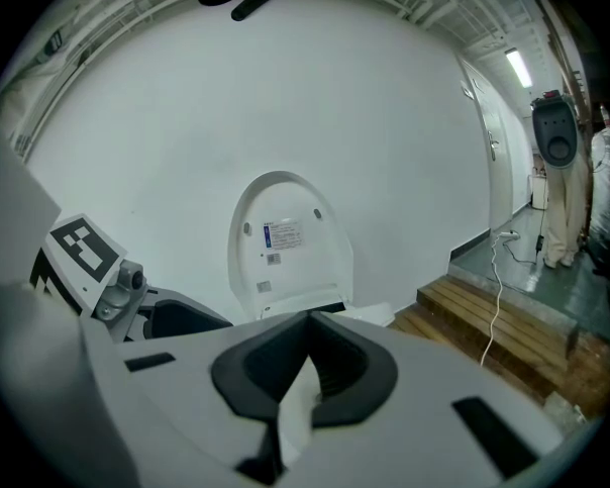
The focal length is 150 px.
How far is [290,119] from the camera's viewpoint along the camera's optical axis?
1.721 ft

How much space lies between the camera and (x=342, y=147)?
59.0cm

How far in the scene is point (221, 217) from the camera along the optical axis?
565mm

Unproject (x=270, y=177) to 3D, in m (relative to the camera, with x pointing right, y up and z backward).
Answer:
(-0.129, 0.244, -0.521)

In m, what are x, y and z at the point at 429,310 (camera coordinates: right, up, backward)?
(0.812, -0.445, -0.782)

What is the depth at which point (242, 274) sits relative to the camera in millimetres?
530

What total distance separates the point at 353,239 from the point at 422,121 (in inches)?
34.06

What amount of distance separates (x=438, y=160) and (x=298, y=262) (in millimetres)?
1062

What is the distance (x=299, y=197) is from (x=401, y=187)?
556 mm

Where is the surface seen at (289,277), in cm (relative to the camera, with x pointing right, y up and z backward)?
(-5.8, -12.4, -55.4)

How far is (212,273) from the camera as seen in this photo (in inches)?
23.70

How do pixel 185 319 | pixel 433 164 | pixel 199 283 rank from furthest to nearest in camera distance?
pixel 433 164
pixel 199 283
pixel 185 319

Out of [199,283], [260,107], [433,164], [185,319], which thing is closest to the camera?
[185,319]

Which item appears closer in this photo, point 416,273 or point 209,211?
point 209,211

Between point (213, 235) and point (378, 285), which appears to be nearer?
point (213, 235)

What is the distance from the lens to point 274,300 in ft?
1.813

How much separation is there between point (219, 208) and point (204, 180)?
0.134m

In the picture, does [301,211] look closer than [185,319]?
No

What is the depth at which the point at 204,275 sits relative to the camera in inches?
23.51

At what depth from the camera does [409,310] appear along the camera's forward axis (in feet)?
2.817

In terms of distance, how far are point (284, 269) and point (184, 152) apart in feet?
2.101

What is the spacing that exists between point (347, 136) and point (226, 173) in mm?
547

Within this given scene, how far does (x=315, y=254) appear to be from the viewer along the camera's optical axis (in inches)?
22.00
